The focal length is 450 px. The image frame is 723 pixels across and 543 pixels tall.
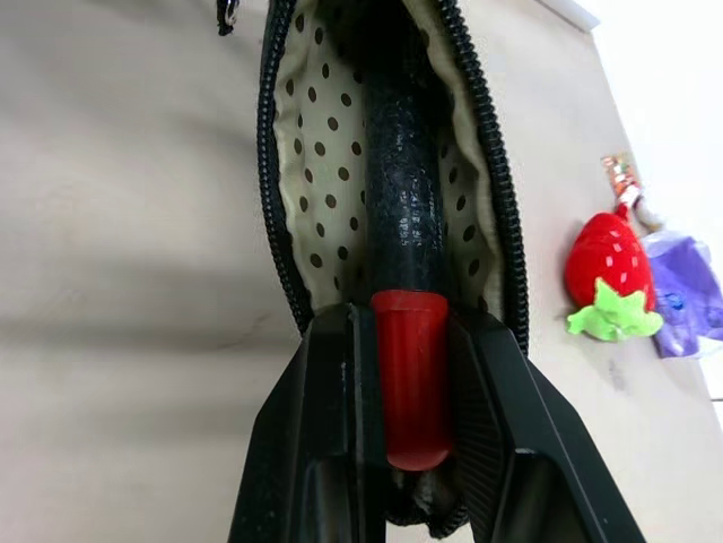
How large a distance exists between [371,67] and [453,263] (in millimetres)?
53

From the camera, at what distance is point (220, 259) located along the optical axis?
190 millimetres

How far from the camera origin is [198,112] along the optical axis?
0.663 feet

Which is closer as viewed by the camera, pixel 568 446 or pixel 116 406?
pixel 568 446

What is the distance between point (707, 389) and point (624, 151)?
1.000 ft

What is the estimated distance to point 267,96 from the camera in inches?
3.89

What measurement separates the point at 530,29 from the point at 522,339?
504mm

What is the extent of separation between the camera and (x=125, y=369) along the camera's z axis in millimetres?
157

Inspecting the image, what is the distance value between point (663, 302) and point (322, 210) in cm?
45.6

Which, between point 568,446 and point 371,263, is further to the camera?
point 371,263

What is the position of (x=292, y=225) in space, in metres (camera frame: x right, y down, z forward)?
(-0.016, -0.012, 0.111)

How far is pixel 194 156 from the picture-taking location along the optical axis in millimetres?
195

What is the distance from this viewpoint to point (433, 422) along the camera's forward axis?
8.0 cm

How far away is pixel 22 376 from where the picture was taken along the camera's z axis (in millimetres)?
138

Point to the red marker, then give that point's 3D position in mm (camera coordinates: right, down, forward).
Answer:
(403,293), at (10, 4, 89)

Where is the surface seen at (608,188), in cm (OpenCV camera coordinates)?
(28.5, -9.6, 49.5)

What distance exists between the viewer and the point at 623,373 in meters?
0.39
